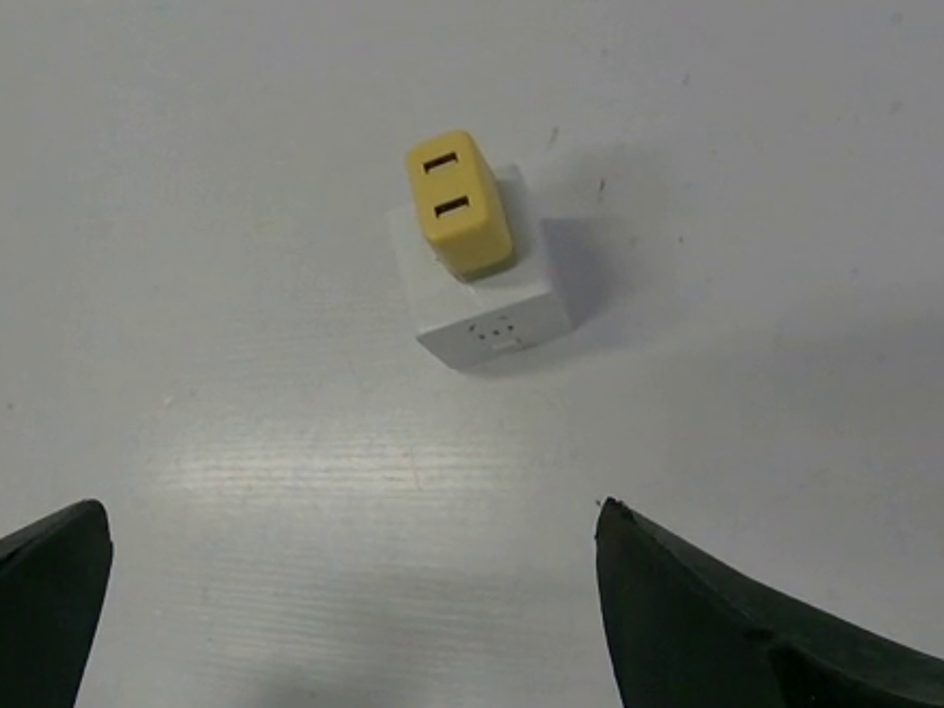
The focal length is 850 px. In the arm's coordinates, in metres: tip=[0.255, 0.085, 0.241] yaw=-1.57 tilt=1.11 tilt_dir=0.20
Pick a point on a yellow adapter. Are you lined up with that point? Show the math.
Yellow adapter: at (459, 206)
Spot straight below the gripper: (575, 562)
Offset right in the picture ≈ -0.019 m
Offset up in the picture ≈ 0.122 m
Picture right, in the arm's axes = (cos(yaw), sin(yaw)) = (cos(-1.57), sin(-1.57)) = (0.001, -1.000)
Picture up, in the arm's axes = (-sin(yaw), cos(yaw)) = (1.000, 0.001)
Move = offset right · picture right + offset up · picture up = -0.019 · (0.001, -1.000) + 0.122 · (1.000, 0.001) = (0.122, 0.019) m
New position = tip + move = (0.255, 0.085) + (0.122, 0.019) = (0.377, 0.104) m
Distance to move = √(0.122² + 0.019²) = 0.123 m
Lined up (within 0.02 m)? 0.123 ≥ 0.02, so no
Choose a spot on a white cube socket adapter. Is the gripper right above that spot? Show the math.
White cube socket adapter: at (493, 316)
Spot straight below the gripper: (575, 562)
Offset right in the picture ≈ -0.019 m
Offset up in the picture ≈ 0.095 m
Picture right, in the arm's axes = (cos(yaw), sin(yaw)) = (cos(-1.57), sin(-1.57)) = (0.001, -1.000)
Picture up, in the arm's axes = (-sin(yaw), cos(yaw)) = (1.000, 0.001)
Move = offset right · picture right + offset up · picture up = -0.019 · (0.001, -1.000) + 0.095 · (1.000, 0.001) = (0.095, 0.019) m
New position = tip + move = (0.255, 0.085) + (0.095, 0.019) = (0.350, 0.104) m
Distance to move = √(0.095² + 0.019²) = 0.097 m
Lined up (within 0.02 m)? 0.097 ≥ 0.02, so no
